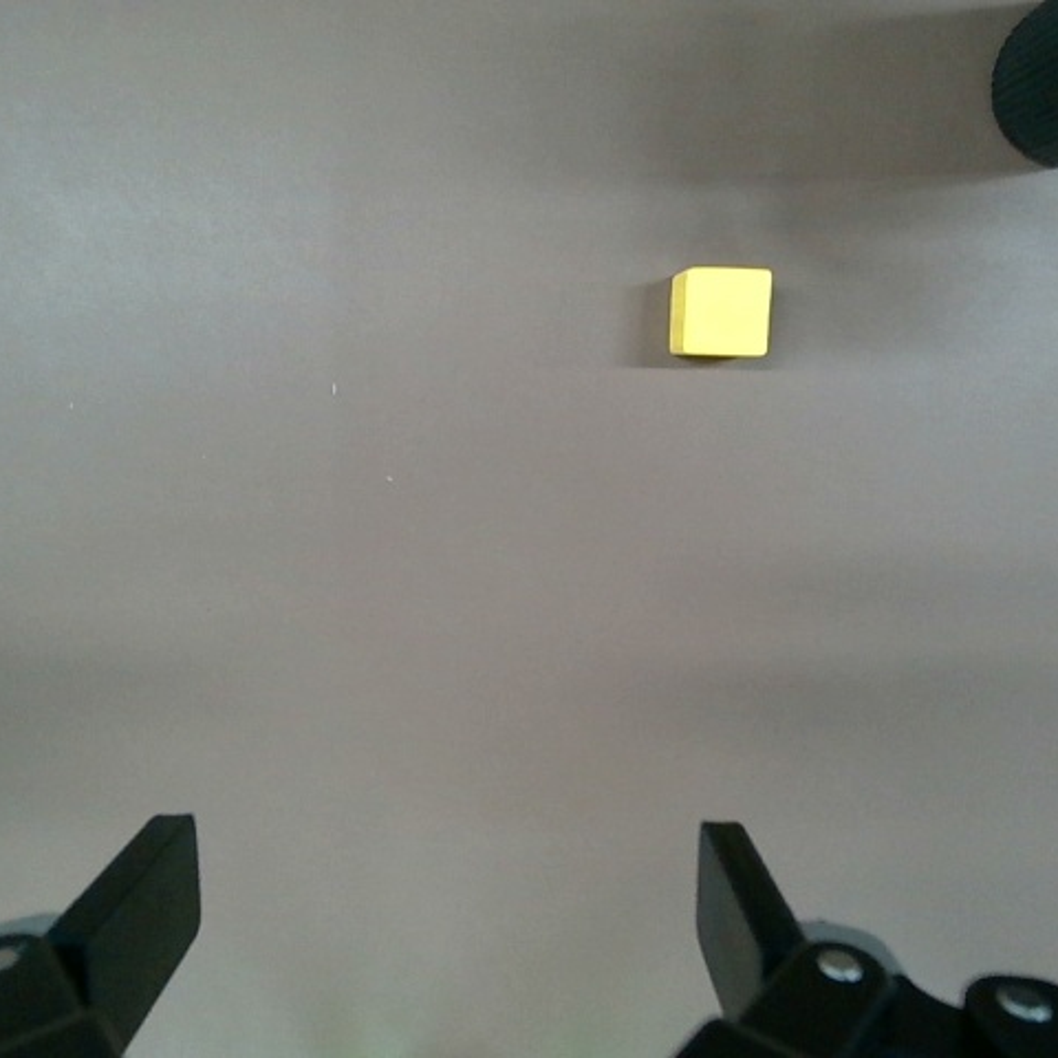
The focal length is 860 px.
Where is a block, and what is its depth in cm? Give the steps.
Pixel: (721, 309)
Endpoints: (720, 267), (720, 358)
Apparent span = 358 - 267 = 91 px
Actual span: about 5.1 cm
Depth = focal length * actual span / apparent span = 860 * 5.1 / 91 = 48.2 cm
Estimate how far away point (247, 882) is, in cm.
62.1
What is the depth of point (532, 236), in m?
0.535
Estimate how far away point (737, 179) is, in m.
0.527
